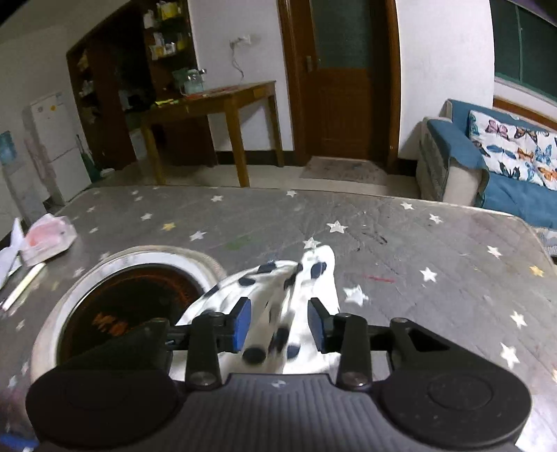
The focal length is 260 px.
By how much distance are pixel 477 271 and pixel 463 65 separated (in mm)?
1927

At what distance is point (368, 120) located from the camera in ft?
6.39

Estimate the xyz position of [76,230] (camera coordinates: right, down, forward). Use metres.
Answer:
(-0.481, -0.023, 0.474)

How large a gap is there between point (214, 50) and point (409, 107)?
169.4cm

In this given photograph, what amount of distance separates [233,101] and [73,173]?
108.55 inches

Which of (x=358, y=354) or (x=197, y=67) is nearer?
(x=358, y=354)

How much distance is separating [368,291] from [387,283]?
2.6 centimetres

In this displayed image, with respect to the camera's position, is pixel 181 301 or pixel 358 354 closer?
pixel 358 354

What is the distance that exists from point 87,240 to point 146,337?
509 millimetres

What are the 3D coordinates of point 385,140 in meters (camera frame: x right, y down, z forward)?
(0.926, -0.871, 1.999)

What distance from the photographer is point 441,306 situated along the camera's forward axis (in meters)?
0.24

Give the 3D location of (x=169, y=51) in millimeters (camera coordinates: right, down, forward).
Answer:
(-1146, -1977, 1975)

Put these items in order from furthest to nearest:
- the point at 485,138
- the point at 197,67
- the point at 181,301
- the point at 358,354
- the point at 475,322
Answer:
1. the point at 197,67
2. the point at 485,138
3. the point at 181,301
4. the point at 475,322
5. the point at 358,354

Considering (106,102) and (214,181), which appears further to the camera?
(106,102)

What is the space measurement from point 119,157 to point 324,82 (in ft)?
9.77

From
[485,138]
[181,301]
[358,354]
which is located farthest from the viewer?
[485,138]

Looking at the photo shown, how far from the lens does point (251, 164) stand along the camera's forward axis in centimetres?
237.5

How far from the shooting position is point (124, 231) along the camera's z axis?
0.43m

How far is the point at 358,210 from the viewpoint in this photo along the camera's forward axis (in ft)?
1.30

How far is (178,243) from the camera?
38.3cm

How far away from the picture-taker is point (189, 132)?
7.790 feet

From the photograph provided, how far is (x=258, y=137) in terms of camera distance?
2202 mm

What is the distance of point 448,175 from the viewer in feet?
3.30
